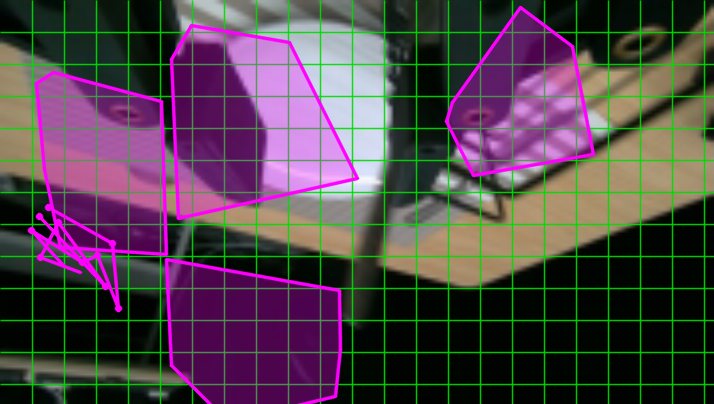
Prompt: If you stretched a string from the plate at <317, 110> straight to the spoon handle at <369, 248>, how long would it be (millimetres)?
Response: Just about 206 mm.

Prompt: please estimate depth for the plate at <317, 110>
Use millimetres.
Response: I'd estimate 309 mm.

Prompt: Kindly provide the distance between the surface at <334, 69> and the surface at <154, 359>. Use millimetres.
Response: Straight line: 1817 mm.

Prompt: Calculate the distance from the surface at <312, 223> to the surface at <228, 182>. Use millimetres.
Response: About 402 mm, straight-line.

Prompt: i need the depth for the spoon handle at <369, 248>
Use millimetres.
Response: I'd estimate 129 mm.

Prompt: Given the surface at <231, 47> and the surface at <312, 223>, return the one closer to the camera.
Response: The surface at <231, 47> is nearer the lens.

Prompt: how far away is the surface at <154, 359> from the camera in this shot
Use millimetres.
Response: 1633 mm.

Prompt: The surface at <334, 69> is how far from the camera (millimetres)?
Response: 273 mm or so.

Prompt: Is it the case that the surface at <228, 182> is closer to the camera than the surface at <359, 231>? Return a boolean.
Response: true

